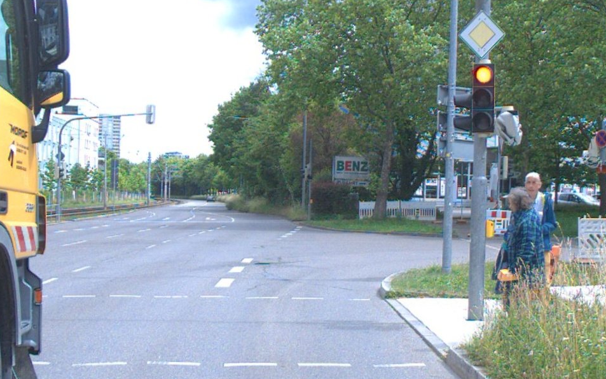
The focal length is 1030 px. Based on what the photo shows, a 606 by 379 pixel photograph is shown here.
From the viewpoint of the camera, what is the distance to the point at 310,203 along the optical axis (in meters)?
56.1

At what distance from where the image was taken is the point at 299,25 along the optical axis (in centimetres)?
5193

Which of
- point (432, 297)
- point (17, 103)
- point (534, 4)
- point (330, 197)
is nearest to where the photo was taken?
point (17, 103)

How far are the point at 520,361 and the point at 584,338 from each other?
0.83 meters

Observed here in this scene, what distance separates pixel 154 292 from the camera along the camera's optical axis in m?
16.4

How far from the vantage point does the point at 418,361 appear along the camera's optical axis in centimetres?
993

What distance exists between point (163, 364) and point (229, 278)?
9353 millimetres

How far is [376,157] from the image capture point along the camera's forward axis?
58.5 m

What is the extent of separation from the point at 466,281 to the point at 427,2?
36642 mm

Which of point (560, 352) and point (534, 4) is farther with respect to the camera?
point (534, 4)

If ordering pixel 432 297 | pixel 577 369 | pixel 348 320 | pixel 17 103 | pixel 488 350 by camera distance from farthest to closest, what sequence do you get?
pixel 432 297
pixel 348 320
pixel 488 350
pixel 577 369
pixel 17 103

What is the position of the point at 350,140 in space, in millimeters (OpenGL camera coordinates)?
(2683, 2598, -57587)

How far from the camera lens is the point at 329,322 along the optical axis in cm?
1300

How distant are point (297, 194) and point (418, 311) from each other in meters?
53.1

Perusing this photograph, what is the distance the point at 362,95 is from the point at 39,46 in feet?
152

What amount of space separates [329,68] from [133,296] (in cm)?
3369

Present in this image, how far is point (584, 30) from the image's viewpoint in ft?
153

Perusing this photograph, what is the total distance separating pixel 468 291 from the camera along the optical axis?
16002mm

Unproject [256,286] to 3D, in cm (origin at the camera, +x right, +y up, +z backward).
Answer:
(-81, -160, -1781)

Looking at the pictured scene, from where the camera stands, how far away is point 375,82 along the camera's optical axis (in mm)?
52873

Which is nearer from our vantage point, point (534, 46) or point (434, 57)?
point (434, 57)

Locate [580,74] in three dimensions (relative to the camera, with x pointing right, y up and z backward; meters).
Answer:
(11.41, 4.49, -42.23)

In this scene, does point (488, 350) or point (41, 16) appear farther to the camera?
point (488, 350)
